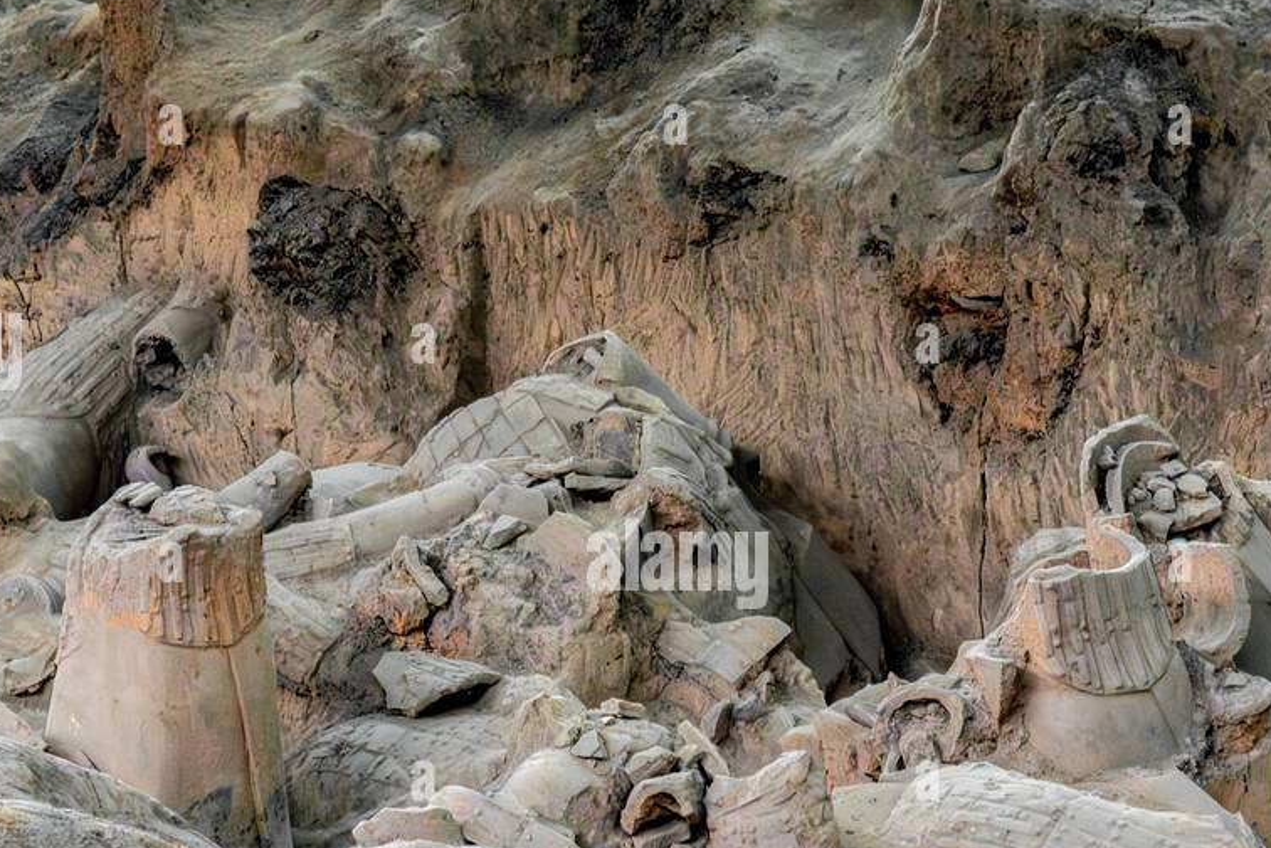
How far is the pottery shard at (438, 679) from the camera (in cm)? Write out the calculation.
Opposite edges: (378, 660), (496, 685)
Real size ≈ 36.6 cm
Size in the image = √((496 - 378)² + (685 - 660)²) = 121 px
Focal length ≈ 2670 px
Depth = focal length · real size / size in the image = 2670 · 36.6 / 121 = 807.6 cm
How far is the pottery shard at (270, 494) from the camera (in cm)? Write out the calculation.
Opposite edges: (232, 505), (292, 452)
Real size ≈ 27.6 cm
Size in the image = √((292 - 232)² + (505 - 452)²) = 80 px
Depth = focal length · real size / size in the image = 2670 · 27.6 / 80 = 921.1 cm
